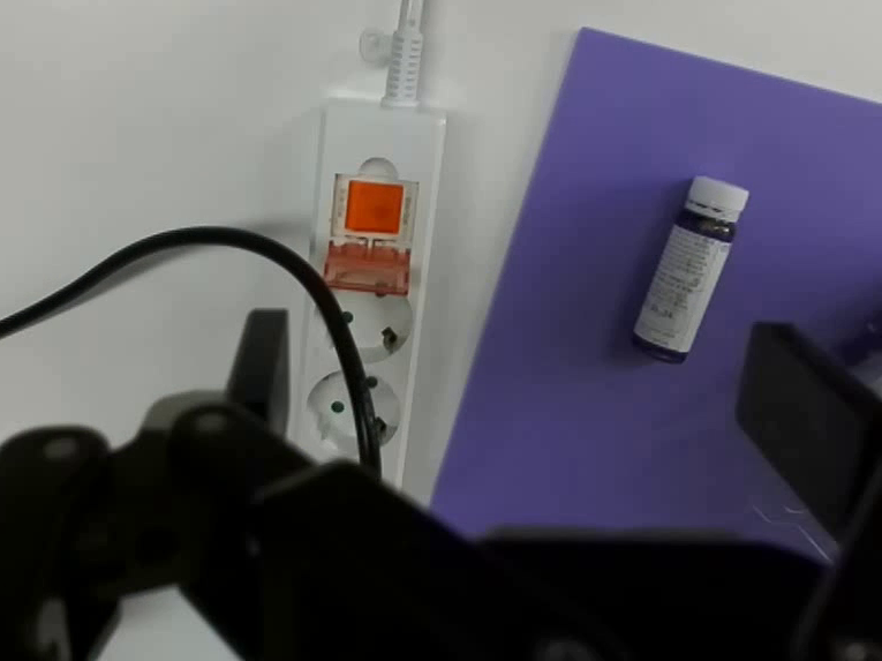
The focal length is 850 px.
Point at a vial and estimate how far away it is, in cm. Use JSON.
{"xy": [696, 249], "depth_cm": 34.6}
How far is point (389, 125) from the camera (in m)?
0.321
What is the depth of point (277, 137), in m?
0.364
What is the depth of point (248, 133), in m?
0.364
